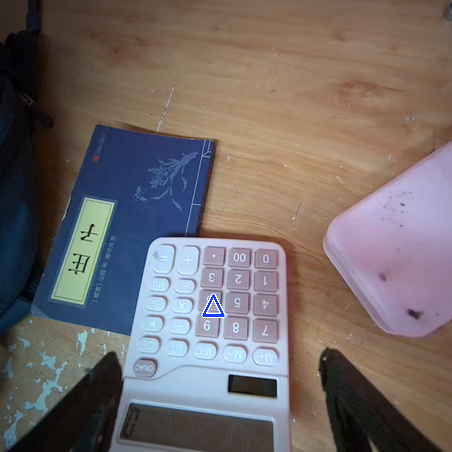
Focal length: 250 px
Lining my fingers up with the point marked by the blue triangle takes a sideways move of five millimetres to the left.
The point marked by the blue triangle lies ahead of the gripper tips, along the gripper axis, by eighty-eight millimetres.
